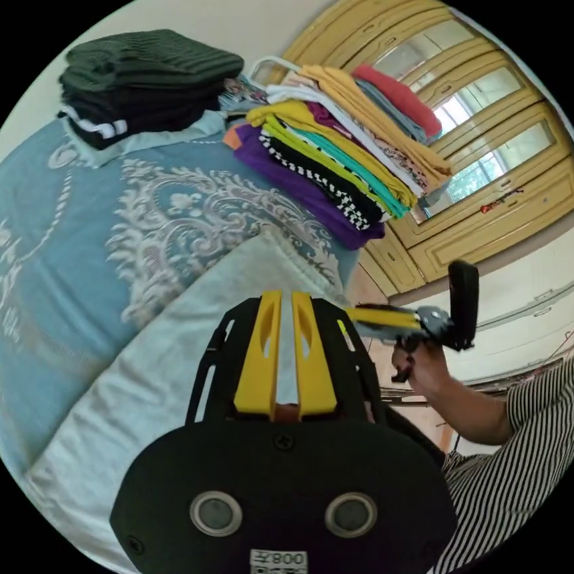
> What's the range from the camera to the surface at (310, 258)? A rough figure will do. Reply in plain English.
The range from the camera to the surface at (310, 258) is 0.37 m.
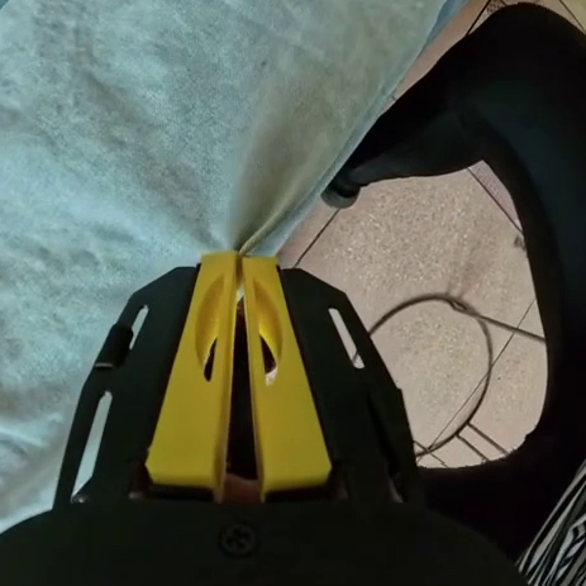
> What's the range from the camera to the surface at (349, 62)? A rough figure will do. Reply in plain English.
The range from the camera to the surface at (349, 62) is 0.22 m.
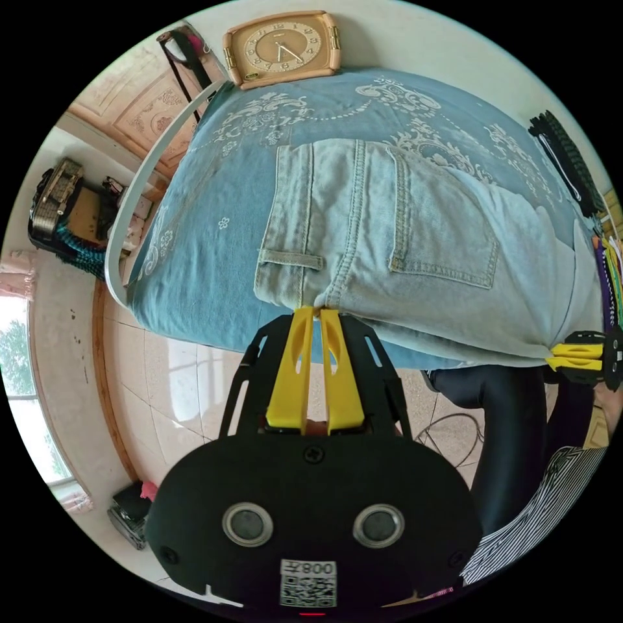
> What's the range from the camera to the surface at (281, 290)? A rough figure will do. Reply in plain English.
The range from the camera to the surface at (281, 290) is 0.21 m.
